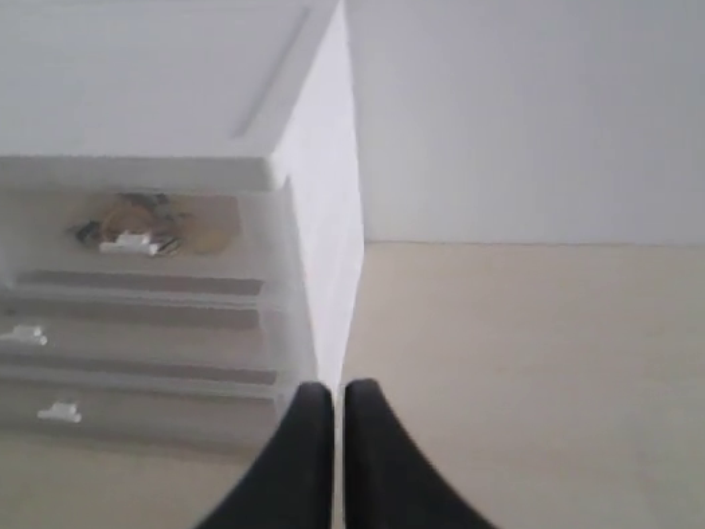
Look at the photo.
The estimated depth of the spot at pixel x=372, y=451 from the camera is 9 centimeters.
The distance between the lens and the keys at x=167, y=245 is 37 centimeters.
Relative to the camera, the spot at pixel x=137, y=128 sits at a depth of 33 centimeters.
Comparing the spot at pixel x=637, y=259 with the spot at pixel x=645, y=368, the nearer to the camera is the spot at pixel x=645, y=368.
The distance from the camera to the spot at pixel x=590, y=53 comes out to 51 centimeters.
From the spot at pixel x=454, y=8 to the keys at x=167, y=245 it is 29 centimeters.
